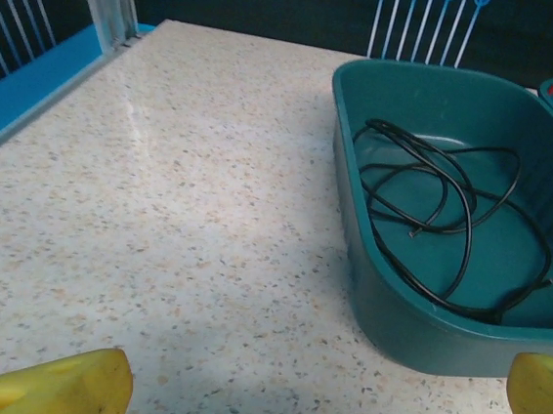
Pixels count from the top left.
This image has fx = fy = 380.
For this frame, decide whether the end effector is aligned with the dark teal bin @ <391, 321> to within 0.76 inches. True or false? false
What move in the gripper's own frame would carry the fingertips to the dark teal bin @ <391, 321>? right by 1.2 inches; down by 1.4 inches; forward by 2.5 inches
